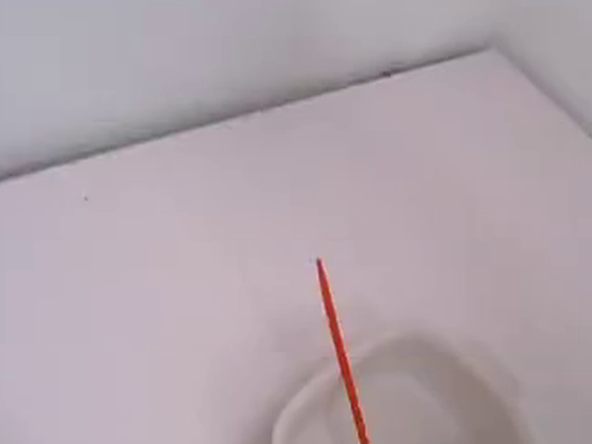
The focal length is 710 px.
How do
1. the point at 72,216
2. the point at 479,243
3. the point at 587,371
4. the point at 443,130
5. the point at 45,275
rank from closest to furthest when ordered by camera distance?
1. the point at 45,275
2. the point at 72,216
3. the point at 587,371
4. the point at 479,243
5. the point at 443,130

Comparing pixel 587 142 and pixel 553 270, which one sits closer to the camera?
pixel 553 270

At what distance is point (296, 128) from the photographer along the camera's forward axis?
2.260 feet

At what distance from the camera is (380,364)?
0.51 metres

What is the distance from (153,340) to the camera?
465 millimetres

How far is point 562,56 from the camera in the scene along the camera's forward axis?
0.96m

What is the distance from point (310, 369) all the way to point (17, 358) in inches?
7.52

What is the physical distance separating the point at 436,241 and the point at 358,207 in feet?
0.27

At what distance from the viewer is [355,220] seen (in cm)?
63.1

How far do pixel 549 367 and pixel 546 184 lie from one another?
0.28 m

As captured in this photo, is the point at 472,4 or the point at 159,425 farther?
the point at 472,4

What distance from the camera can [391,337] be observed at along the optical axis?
499 millimetres

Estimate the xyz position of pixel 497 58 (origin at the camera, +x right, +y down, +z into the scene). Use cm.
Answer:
(28.4, -22.9, 99.5)

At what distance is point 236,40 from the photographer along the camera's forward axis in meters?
0.61

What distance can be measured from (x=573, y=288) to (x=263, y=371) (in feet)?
1.23

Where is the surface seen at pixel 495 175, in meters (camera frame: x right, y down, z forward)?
(0.224, -0.052, 0.782)

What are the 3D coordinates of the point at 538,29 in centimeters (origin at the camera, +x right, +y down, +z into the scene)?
(33.4, -26.3, 96.9)

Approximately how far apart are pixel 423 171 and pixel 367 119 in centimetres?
8.2

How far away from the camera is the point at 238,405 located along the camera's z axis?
455 millimetres

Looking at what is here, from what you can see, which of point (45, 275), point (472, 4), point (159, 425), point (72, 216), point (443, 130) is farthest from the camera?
point (472, 4)

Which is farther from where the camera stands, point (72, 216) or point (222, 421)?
point (72, 216)

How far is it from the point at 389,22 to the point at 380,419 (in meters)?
0.46

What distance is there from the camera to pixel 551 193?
0.80 meters
